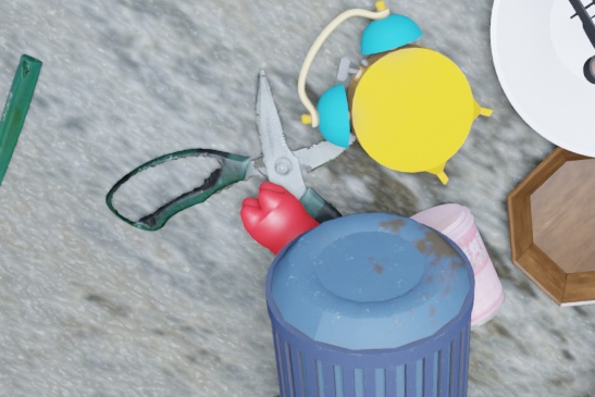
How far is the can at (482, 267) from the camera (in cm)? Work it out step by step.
Edge pixels: (431, 207), (492, 316)
Physical span: about 9.1 cm
Span in the image = sqrt((492 - 431)^2 + (316 - 207)^2) = 125 px
Focal length: about 1000 px
Distance from the camera = focal length * physical span / span in the image = 1000 * 9.1 / 125 = 72.8 cm
